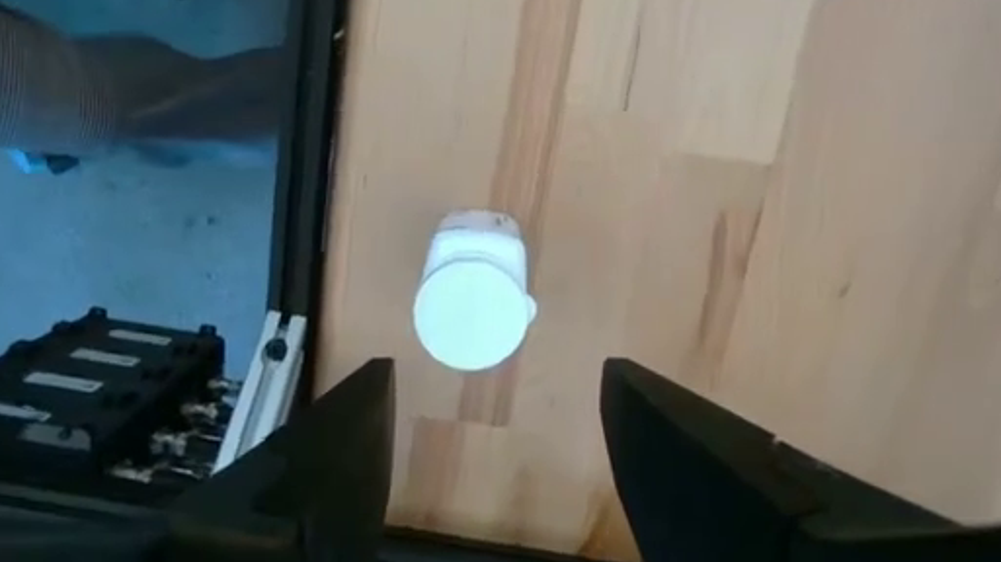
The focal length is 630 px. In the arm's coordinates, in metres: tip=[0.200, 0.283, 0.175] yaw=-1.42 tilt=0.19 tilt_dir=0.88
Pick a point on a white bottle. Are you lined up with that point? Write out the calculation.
White bottle: pixel (473, 303)
Spot straight below the gripper: (527, 247)
Error right in the image ≈ -0.018 m
Error up in the image ≈ -0.016 m
Image right, in the arm's axes = (cos(yaw), sin(yaw)) = (cos(-1.42), sin(-1.42)) = (0.150, -0.989)
Image up, in the arm's axes = (-sin(yaw), cos(yaw)) = (0.989, 0.150)
Move = error right × image right + error up × image up = -0.018 × (0.150, -0.989) + (-0.016) × (0.989, 0.150) = (-0.019, 0.015) m
New position = tip + move = (0.200, 0.283) + (-0.019, 0.015) = (0.181, 0.298) m
Distance to move = √((-0.019)² + 0.015²) = 0.024 m
Lined up (within 0.02 m)? 0.024 ≥ 0.02, so no
